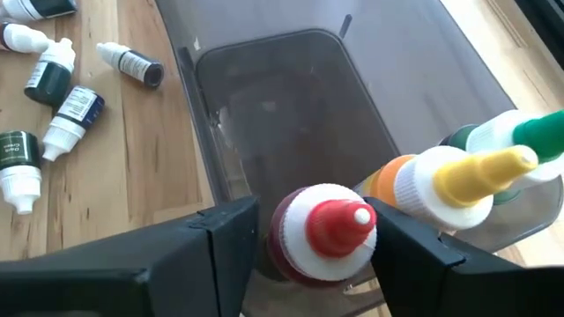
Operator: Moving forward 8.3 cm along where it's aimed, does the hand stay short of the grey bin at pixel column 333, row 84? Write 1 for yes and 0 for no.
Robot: 1
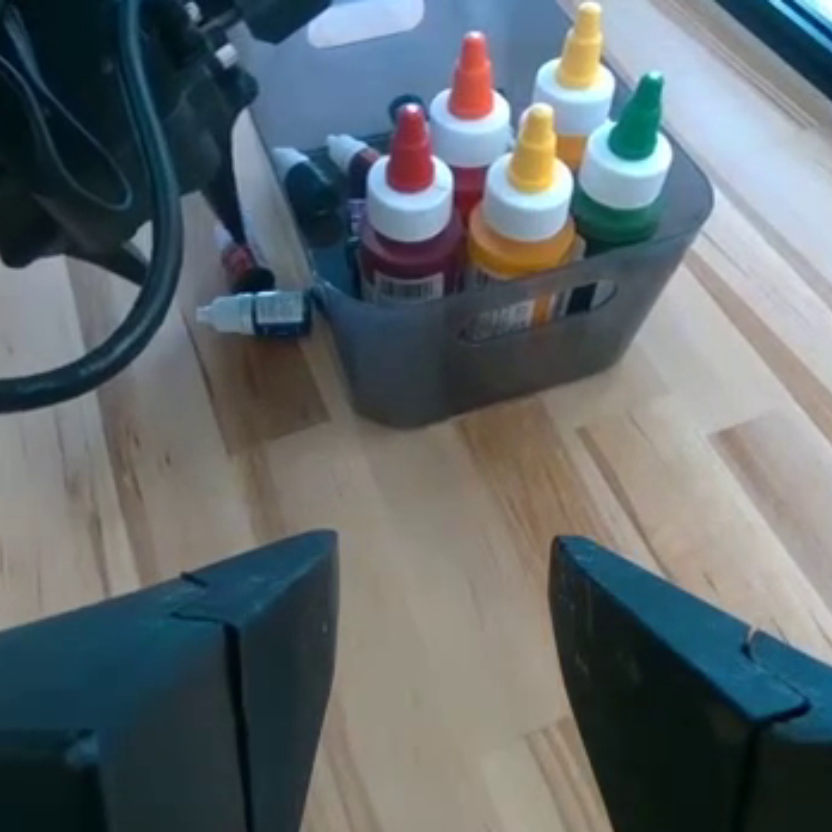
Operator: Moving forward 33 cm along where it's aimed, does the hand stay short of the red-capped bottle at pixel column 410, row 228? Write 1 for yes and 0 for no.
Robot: 0
